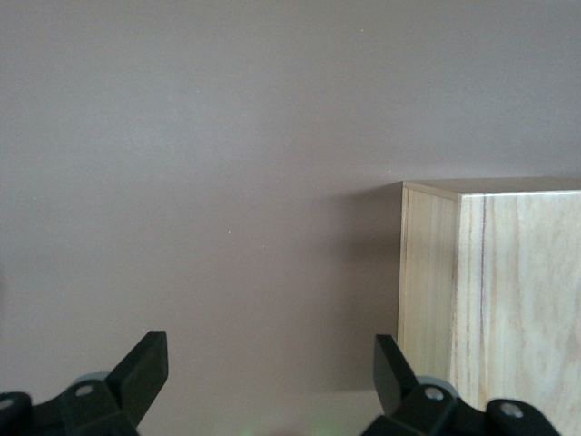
Question: At what distance from the camera does pixel (x=468, y=302) appear (m)?
Answer: Roughly 0.434 m

Question: Give me the depth of pixel (x=195, y=182). [m]
Answer: Roughly 0.612 m

Question: How far would I have to move to get from pixel (x=124, y=308) to pixel (x=140, y=144) in a straight line (m)?
Answer: Roughly 0.301 m

Question: Camera distance of pixel (x=140, y=144) (m)?
Answer: Roughly 0.599 m

Question: Kindly provide the distance between pixel (x=468, y=302) and pixel (x=195, y=182). [m]
Answer: Roughly 0.459 m

